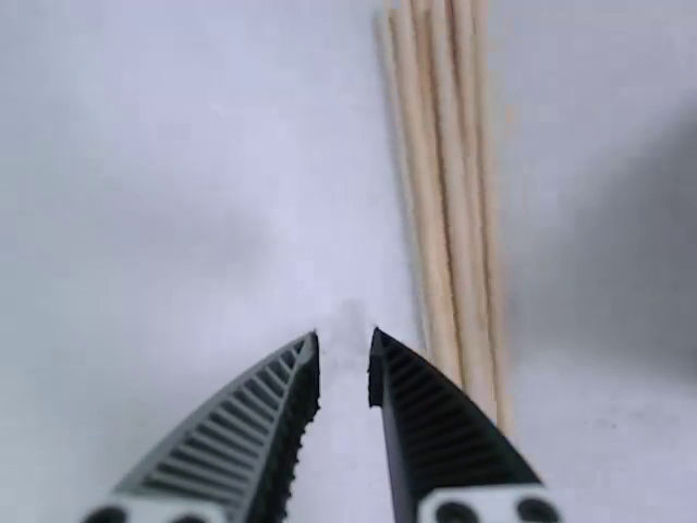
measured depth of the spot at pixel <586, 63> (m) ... 0.146
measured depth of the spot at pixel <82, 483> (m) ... 0.212
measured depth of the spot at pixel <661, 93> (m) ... 0.148
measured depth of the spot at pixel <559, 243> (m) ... 0.166
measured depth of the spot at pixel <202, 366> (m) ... 0.186
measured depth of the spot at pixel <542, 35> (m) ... 0.144
